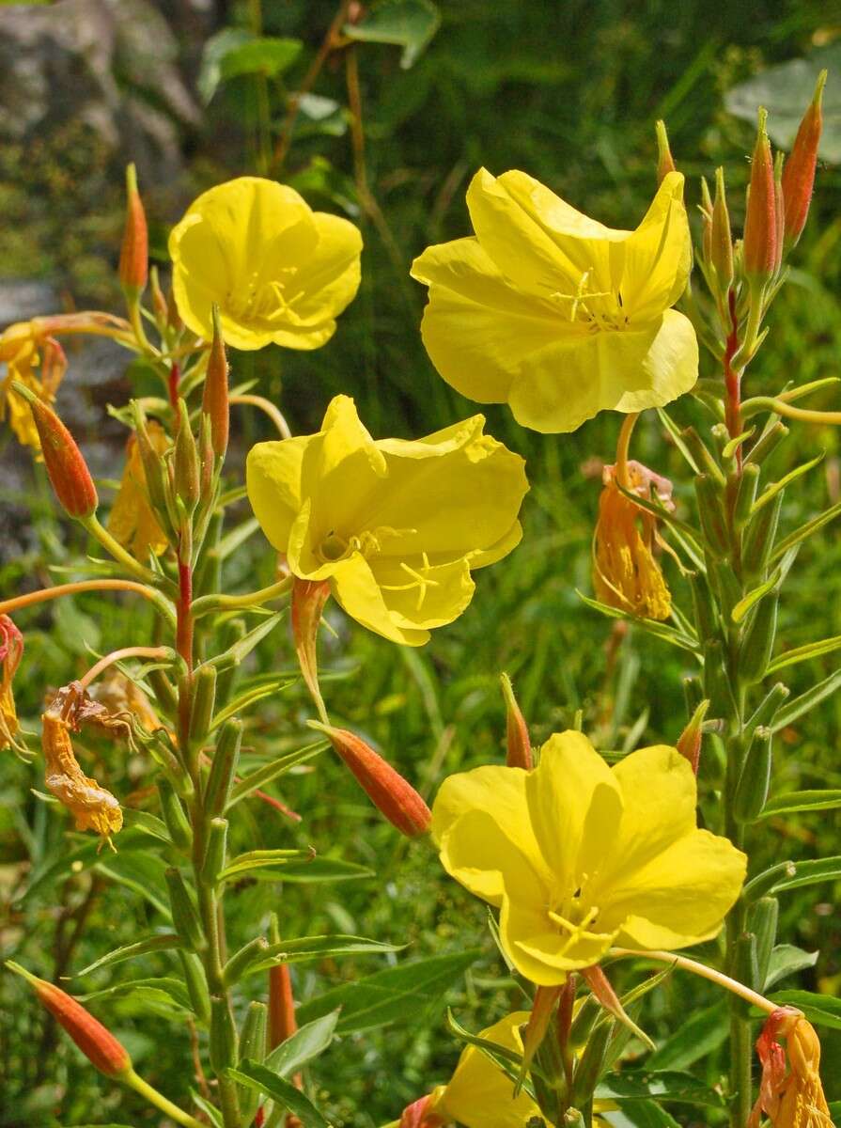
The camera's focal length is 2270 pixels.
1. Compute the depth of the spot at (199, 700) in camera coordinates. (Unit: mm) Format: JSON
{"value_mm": 373}
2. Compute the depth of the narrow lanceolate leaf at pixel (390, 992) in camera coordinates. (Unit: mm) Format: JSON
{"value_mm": 428}
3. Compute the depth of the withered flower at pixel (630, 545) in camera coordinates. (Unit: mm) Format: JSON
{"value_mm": 401}
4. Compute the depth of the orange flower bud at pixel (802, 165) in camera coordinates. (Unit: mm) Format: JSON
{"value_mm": 381}
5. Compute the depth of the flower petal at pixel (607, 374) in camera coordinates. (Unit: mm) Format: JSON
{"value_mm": 370}
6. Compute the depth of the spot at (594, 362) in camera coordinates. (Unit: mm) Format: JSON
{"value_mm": 374}
